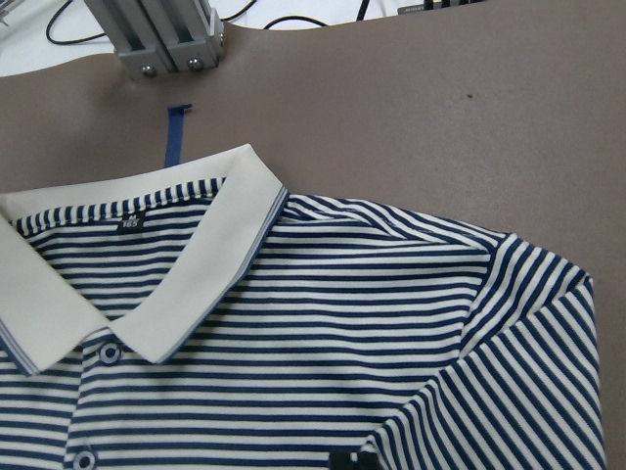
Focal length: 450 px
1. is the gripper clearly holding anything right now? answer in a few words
no, nothing clearly held
2. hey which is further back, the collar located at (196,254) or the folded sleeve located at (509,392)
The collar
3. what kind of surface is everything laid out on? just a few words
a flat brown surface
4. Tell me if the surface at (528,102) is nearer to the camera than 60 cm. (Y/N)
Y
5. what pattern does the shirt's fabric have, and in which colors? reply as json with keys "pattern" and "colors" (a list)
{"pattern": "stripes", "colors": ["navy blue", "white"]}
